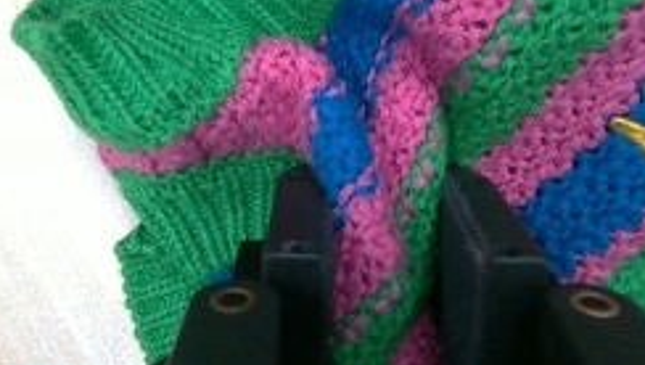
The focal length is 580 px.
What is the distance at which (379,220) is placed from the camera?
0.08 m

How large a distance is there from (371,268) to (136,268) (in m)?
0.05

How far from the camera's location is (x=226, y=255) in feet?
0.31

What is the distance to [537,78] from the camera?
8.3 cm

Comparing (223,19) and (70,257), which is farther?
(70,257)

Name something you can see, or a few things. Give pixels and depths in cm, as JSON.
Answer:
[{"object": "knit", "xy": [559, 48], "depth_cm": 8.1}]

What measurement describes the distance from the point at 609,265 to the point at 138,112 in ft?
0.25

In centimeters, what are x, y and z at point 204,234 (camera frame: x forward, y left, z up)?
(9.5, 1.9, -0.8)

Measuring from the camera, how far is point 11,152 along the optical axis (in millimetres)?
121

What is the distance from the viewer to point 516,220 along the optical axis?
7.6 cm

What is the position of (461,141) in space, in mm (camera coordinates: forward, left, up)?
(90, -22, 6)

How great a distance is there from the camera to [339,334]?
3.24 inches

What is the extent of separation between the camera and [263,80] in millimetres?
88

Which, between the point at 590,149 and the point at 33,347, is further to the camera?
the point at 33,347

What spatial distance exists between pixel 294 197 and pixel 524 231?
0.03 metres

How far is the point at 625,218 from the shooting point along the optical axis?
8.6cm

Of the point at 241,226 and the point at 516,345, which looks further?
the point at 241,226
